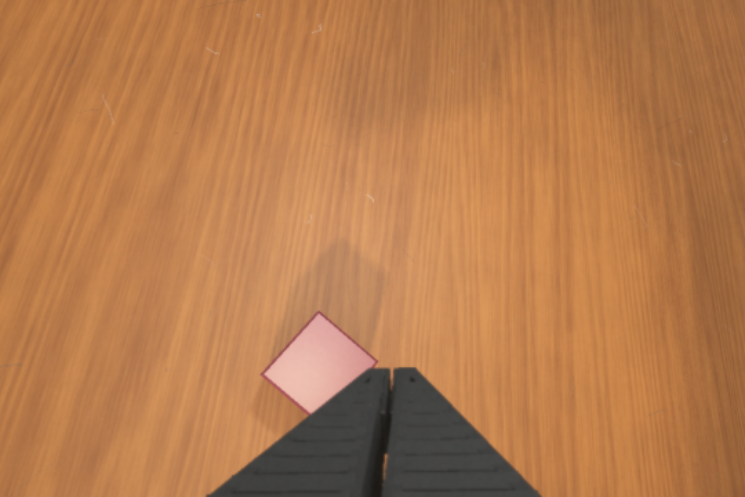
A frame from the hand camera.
how much distance between gripper fingers and the block
around 0.103 meters
How far is it, along the gripper's heading, from the fingertips to pixel 75,283?
around 0.105 meters
find the forward offset of pixel 273,167 from the fingertips along the approach axis
around 0.179 meters
Which way is pixel 273,167 from the fingertips, left or right, and how far?
left by 0.086 meters
To get my fingers lined up with pixel 75,283, which way and how far do I move sideways?
left by 0.172 meters
